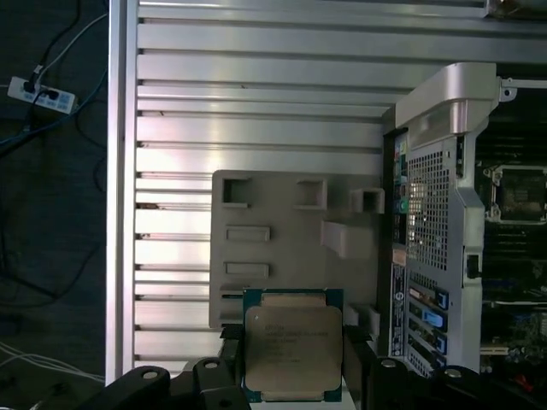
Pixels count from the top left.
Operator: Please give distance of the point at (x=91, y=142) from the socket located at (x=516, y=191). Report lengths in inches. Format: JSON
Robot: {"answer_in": 50.7}
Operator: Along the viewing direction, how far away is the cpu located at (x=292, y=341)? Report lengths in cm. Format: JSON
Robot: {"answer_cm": 14.3}
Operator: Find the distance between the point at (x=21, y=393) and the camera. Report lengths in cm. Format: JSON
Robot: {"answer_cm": 126.4}
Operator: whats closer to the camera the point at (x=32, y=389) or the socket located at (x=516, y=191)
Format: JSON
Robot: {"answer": "socket located at (x=516, y=191)"}
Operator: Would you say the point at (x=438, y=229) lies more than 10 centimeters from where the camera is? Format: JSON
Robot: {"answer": true}
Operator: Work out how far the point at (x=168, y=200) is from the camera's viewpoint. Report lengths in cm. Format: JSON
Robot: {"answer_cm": 43.7}
